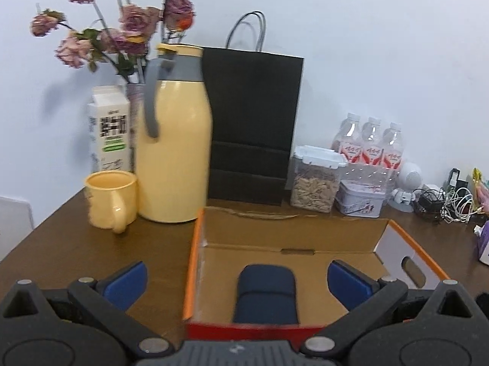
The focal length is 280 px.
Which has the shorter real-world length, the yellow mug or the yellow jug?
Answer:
the yellow mug
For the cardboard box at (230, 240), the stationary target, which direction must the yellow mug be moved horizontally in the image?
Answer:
right
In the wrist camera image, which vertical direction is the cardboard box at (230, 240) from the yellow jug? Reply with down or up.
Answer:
down
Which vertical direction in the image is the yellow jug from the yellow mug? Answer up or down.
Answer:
up
